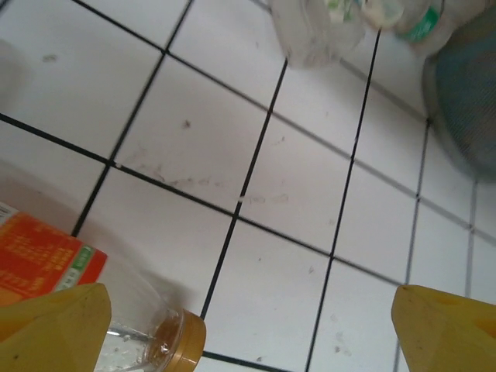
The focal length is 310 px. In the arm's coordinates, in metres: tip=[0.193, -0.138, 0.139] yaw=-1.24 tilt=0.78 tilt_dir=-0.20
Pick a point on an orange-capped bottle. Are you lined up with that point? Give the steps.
Orange-capped bottle: pixel (136, 309)
Going straight down, the gripper lands at: (161, 269)
Gap right in the image ≈ -0.015 m
Gap up in the image ≈ -0.025 m
Image right, in the arm's axes = (cos(yaw), sin(yaw)) = (cos(-1.24), sin(-1.24)) = (0.325, -0.946)
Image up, in the arm's axes = (-sin(yaw), cos(yaw)) = (0.946, 0.325)
Move = gap right * image right + gap up * image up = -0.015 * (0.325, -0.946) + (-0.025) * (0.946, 0.325) = (-0.029, 0.006) m
Target = tip + move = (0.193, -0.138) + (-0.029, 0.006) = (0.164, -0.132) m
Distance to move = sqrt((-0.029)^2 + 0.006^2) = 0.030 m
Lined up (within 0.02 m)? 0.030 >= 0.02, so no
